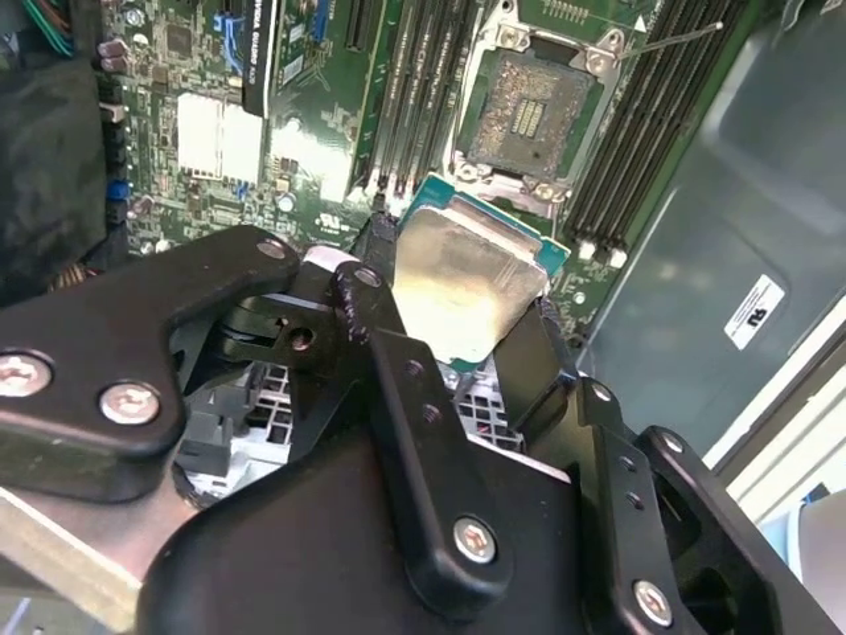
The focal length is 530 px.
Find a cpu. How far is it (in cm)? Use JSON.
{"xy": [471, 270], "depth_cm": 14.5}
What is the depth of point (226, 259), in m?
0.10
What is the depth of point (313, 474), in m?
0.07
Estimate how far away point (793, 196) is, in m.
0.21
